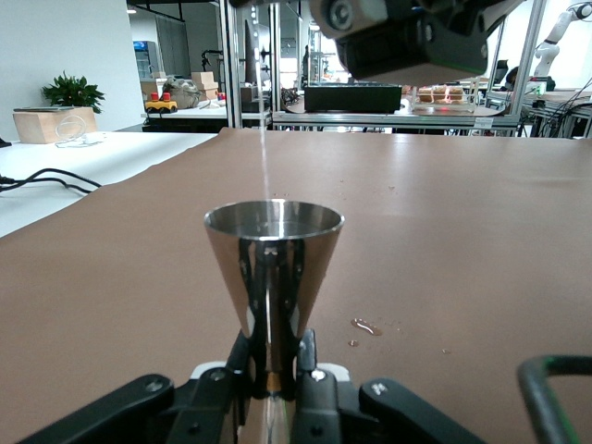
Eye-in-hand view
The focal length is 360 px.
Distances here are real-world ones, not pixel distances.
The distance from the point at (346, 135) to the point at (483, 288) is 913 mm.
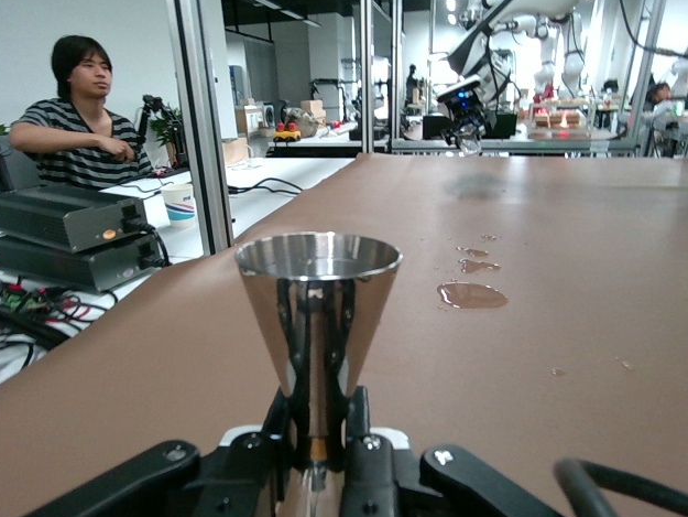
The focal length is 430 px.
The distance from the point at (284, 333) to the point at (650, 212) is 1026 mm.
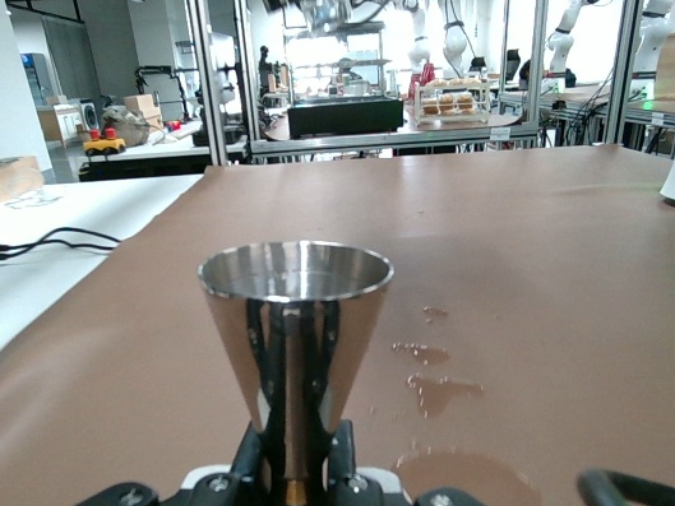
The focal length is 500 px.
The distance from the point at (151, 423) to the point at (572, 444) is 315 mm.
